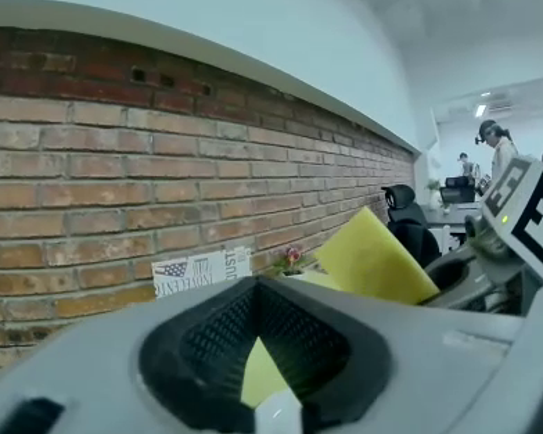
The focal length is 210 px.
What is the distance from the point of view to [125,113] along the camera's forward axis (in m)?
0.367

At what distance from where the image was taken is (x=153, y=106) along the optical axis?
40.9cm

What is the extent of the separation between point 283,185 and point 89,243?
1.977 ft

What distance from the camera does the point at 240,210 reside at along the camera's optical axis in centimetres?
61.9

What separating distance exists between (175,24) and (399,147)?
235.9 cm

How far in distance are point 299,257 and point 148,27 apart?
2.324ft

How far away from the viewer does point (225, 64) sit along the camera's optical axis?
18.14 inches

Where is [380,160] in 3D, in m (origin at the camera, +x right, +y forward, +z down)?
(0.858, 1.516, -0.417)

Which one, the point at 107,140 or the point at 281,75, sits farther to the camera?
the point at 281,75

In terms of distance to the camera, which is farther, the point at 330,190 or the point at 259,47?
the point at 330,190

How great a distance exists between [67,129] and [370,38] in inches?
75.54

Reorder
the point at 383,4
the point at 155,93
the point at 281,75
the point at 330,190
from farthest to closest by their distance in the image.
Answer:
the point at 383,4, the point at 330,190, the point at 281,75, the point at 155,93

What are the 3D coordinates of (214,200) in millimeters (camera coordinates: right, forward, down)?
(-156, 554, -43)

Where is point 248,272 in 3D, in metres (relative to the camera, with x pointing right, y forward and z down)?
(-0.061, 0.576, 0.154)

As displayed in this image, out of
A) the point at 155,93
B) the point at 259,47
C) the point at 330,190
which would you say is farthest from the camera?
the point at 330,190

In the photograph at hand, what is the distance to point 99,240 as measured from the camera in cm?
36.2

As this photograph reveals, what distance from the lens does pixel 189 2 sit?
0.974 feet

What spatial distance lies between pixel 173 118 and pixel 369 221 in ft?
1.616

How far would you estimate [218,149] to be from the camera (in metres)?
0.550

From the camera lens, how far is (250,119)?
0.621 m

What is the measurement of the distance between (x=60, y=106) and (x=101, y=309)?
45.3cm

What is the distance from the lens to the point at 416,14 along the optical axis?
1.555 m

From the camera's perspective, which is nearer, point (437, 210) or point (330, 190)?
point (330, 190)
